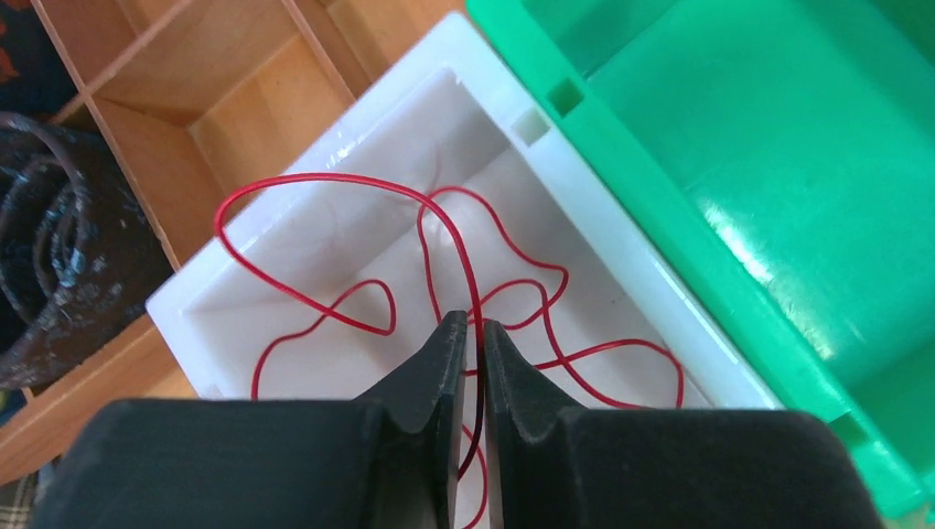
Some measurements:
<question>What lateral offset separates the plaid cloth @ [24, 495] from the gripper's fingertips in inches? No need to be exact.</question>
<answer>left by 9</answer>
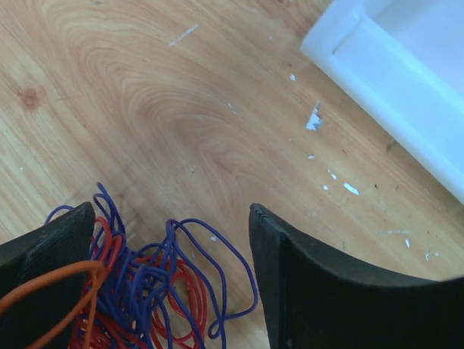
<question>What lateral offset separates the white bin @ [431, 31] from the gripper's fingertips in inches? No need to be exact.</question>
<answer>right by 6</answer>
